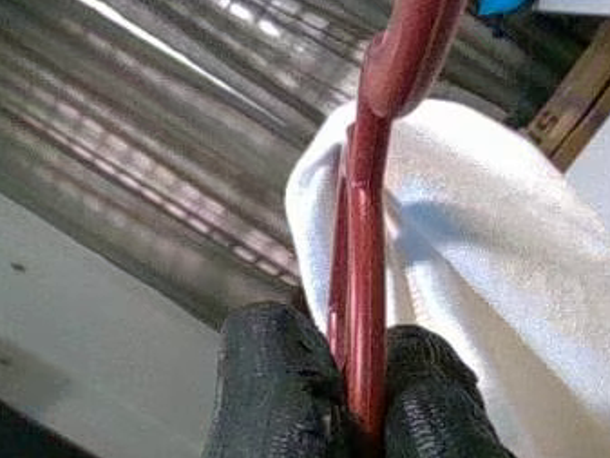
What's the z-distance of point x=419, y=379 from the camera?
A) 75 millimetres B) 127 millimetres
A
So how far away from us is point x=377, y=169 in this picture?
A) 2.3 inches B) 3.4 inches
B
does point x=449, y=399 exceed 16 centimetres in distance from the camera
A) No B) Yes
A
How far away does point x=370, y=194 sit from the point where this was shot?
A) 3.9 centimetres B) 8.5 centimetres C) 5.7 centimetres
B
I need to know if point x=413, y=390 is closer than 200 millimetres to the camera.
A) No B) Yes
B
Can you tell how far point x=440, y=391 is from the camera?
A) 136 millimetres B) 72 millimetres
B
